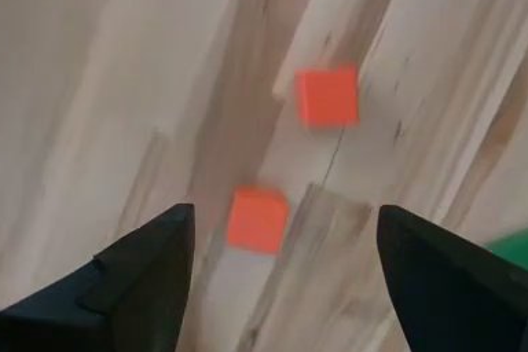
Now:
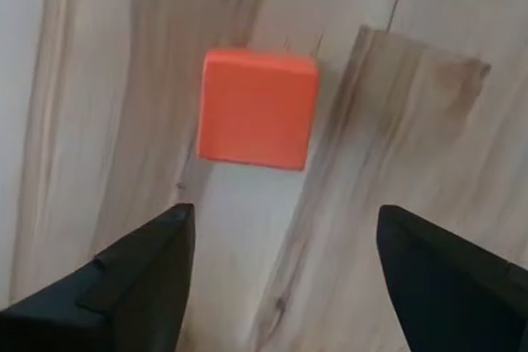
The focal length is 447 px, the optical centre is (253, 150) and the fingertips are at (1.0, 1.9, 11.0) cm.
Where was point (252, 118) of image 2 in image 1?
[255, 226]
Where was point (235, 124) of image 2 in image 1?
[247, 228]
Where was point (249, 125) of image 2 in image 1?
[253, 230]
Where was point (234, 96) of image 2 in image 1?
[248, 215]
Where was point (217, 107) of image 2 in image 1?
[239, 219]
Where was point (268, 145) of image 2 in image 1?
[260, 238]
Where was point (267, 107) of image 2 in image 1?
[263, 222]
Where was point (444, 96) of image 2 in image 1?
[350, 222]
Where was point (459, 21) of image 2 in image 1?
[358, 185]
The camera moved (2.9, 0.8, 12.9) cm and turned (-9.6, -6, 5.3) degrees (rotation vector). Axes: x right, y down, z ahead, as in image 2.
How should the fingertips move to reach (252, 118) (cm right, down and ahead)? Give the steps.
In image 1: (255, 226)
Lens distortion: small
Without the rotation = (255, 226) rotated by (9.6, 6, -5.3) degrees = (305, 148)
Disparity in x = 305 - 252 = 53 px
Pixels from centre = 305 - 253 = 52 px
Depth = (focal length * move right - pixels from centre * move ahead) / disparity = (447 * 2.9 - 52 * 12.9) / 53 = (1296.3 - 670.8) / 53 = 625.5 / 53 = 11.8 cm
Right of the camera = (x - centre x) * depth / focal length = (252 - 253) * 11.8 / 447 = 0.0 cm
Down from the camera = (y - centre y) * depth / focal length = (118 - 150) * 11.8 / 447 = -0.8 cm
From the fingertips = (right, down, depth) - fingertips = (0.0, -0.8, 11.8) - (1.0, 1.9, 11.0) = (-1.0, -2.7, 0.8) cm
Between the fingers? no
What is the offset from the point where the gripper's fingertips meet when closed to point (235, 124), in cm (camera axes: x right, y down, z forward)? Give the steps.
In image 1: (247, 228)
Lens distortion: small
Without the rotation = (247, 228) rotated by (9.6, 6, -5.3) degrees = (297, 151)
Disparity in x = 297 - 235 = 62 px
Pixels from centre = 297 - 253 = 44 px
Depth = (focal length * move right - pixels from centre * move ahead) / disparity = (447 * 2.9 - 44 * 12.9) / 62 = (1296.3 - 567.6) / 62 = 728.7 / 62 = 11.8 cm
Right of the camera = (x - centre x) * depth / focal length = (235 - 253) * 11.8 / 447 = -0.5 cm
Down from the camera = (y - centre y) * depth / focal length = (124 - 150) * 11.8 / 447 = -0.7 cm
From the fingertips = (right, down, depth) - fingertips = (-0.5, -0.7, 11.8) - (1.0, 1.9, 11.0) = (-1.5, -2.6, 0.8) cm
Between the fingers? no
